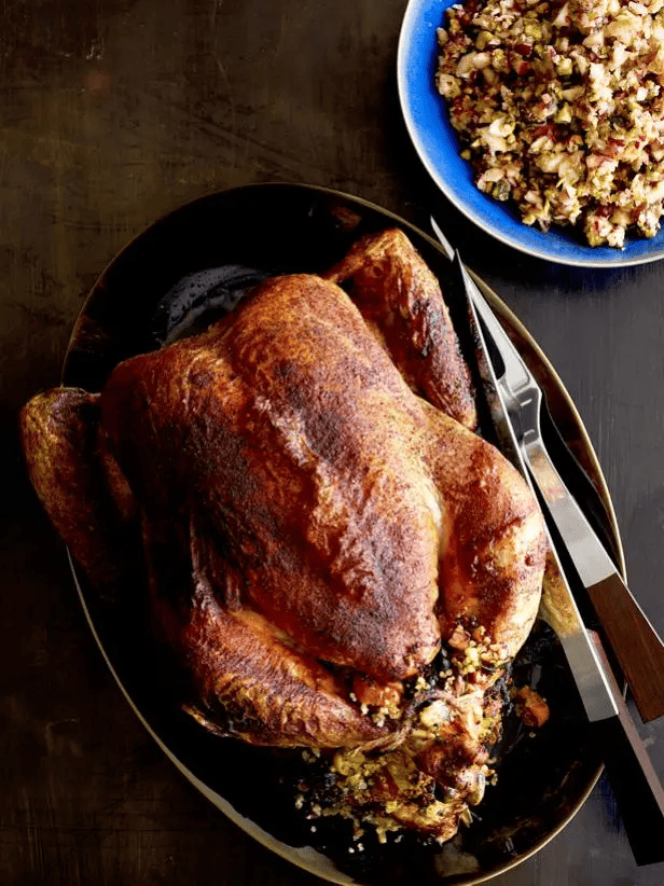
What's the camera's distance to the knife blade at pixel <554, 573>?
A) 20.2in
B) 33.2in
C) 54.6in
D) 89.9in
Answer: B
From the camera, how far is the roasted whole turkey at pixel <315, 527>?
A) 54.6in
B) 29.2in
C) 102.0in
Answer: B
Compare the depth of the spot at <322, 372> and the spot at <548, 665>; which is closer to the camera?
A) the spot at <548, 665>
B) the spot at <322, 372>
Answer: B
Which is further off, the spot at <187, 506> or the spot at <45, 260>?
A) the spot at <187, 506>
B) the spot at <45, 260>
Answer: B
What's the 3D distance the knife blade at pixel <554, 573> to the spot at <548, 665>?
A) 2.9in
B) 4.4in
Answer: A
